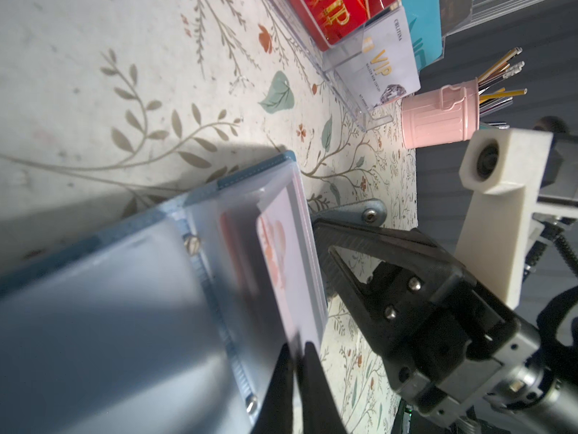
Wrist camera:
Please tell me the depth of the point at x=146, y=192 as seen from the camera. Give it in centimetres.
about 7.8 cm
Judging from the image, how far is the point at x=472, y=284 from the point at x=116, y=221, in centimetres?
about 15.9 cm
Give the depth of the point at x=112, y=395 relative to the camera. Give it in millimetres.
about 65 mm
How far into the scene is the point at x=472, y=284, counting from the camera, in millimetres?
about 125 mm
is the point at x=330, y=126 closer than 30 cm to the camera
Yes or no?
yes
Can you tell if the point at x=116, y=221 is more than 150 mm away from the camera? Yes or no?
no
